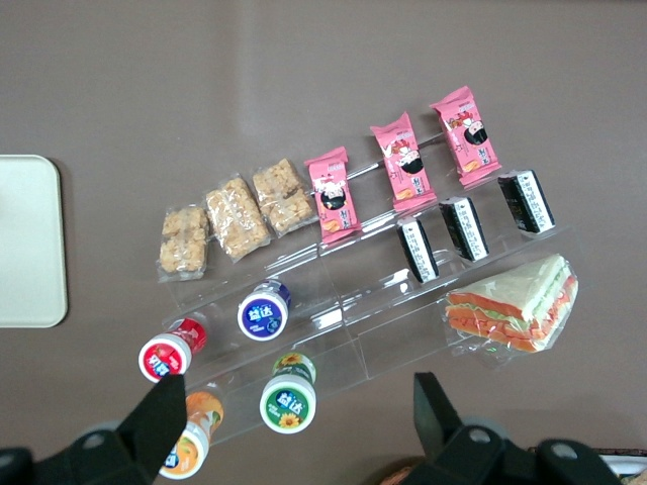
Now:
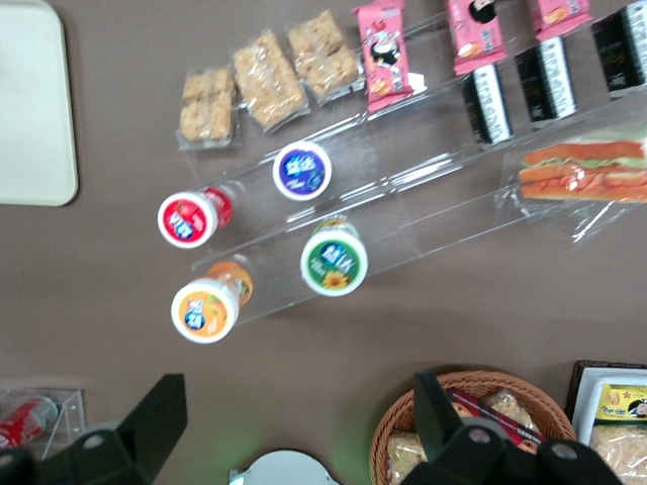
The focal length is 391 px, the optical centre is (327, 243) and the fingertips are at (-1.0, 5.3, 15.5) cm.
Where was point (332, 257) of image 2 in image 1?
[285, 402]
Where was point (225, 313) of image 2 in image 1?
[197, 452]
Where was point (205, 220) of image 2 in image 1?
[180, 360]
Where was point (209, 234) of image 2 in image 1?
[184, 370]
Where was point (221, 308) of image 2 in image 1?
[193, 448]
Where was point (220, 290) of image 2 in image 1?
[192, 432]
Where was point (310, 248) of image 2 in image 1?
[267, 394]
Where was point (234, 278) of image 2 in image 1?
[205, 412]
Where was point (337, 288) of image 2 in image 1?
[291, 427]
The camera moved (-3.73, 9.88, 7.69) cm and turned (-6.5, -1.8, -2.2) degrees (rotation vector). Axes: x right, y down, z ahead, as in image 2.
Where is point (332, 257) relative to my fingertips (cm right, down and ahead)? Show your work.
In image 1: (285, 402)
Lens distortion: small
Corrected for the turn = (285, 402) rotated by (6.5, 1.8, 2.2) degrees = (294, 351)
Disparity in y = 351 - 257 = 94 px
Pixels from centre = 351 - 243 = 108 px
Depth = (focal length * move down - pixels from centre * move ahead) / disparity = (391 * 9.88 - 108 * 7.69) / 94 = (3863.08 - 830.52) / 94 = 3032.56 / 94 = 32.3 cm
Right of the camera = (x - centre x) * depth / focal length = (332 - 327) * 32.3 / 391 = 0.4 cm
Down from the camera = (y - centre y) * depth / focal length = (257 - 243) * 32.3 / 391 = 1.2 cm
Offset = (right, down, depth) - fingertips = (0.4, 1.2, 32.3) - (-1.0, 5.3, 15.5) = (1.4, -4.1, 16.8) cm
Would closing now pinch that exact spot? no
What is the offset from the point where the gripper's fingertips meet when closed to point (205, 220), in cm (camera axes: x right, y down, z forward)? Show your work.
In image 1: (180, 360)
Lens distortion: small
Corrected for the turn = (180, 360) rotated by (6.5, 1.8, 2.2) degrees = (194, 307)
Disparity in y = 307 - 220 = 87 px
Pixels from centre = 307 - 243 = 64 px
Depth = (focal length * move down - pixels from centre * move ahead) / disparity = (391 * 9.88 - 64 * 7.69) / 87 = (3863.08 - 492.16) / 87 = 3370.92 / 87 = 38.7 cm
Right of the camera = (x - centre x) * depth / focal length = (205 - 327) * 38.7 / 391 = -12.1 cm
Down from the camera = (y - centre y) * depth / focal length = (220 - 243) * 38.7 / 391 = -2.3 cm
Offset = (right, down, depth) - fingertips = (-12.1, -2.3, 38.7) - (-1.0, 5.3, 15.5) = (-11.1, -7.6, 23.2) cm
Would closing now pinch that exact spot? no
